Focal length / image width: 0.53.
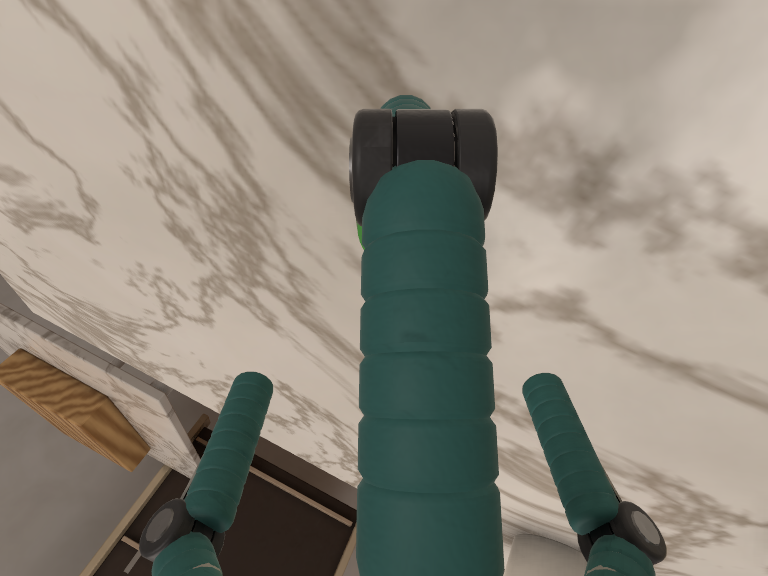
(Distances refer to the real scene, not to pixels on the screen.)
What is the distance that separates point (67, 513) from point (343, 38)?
3.257m

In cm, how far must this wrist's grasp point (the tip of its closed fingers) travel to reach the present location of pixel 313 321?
18.3

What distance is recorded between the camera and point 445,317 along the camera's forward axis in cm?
3.9

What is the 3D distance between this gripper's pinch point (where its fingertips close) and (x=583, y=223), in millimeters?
88

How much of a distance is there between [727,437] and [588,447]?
15.4cm

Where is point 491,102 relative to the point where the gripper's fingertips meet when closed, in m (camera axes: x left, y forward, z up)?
(-0.033, 0.016, 0.074)

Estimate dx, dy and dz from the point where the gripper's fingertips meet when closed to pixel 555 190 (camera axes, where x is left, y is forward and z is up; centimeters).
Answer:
(-6.1, 2.9, 4.7)

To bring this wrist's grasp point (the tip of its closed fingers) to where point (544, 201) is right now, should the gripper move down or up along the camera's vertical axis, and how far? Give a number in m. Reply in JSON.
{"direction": "up", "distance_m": 0.043}

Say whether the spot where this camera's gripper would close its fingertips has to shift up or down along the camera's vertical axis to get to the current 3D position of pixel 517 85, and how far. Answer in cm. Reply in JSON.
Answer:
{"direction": "up", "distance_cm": 7.7}

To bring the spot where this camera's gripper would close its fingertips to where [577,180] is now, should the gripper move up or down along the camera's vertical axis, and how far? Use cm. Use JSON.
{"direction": "up", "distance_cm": 4.9}

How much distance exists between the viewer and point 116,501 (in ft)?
8.285

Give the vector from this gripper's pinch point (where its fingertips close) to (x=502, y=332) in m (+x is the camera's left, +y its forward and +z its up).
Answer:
(-0.060, 0.098, -0.015)

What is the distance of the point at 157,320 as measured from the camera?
1.426ft

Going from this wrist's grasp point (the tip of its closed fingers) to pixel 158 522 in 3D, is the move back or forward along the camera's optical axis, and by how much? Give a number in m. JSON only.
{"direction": "back", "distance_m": 0.025}

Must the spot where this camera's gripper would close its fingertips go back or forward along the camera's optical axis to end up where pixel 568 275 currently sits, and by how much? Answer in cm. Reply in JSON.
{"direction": "forward", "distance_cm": 5.4}

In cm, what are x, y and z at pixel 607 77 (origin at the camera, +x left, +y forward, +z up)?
(-6.8, 12.7, 6.4)

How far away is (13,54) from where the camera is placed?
232 millimetres

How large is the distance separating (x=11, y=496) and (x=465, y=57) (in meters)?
3.432

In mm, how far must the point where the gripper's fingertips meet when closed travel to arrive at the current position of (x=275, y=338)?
241

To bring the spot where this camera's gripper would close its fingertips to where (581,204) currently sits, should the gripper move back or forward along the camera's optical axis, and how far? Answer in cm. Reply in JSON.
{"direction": "forward", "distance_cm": 2.8}
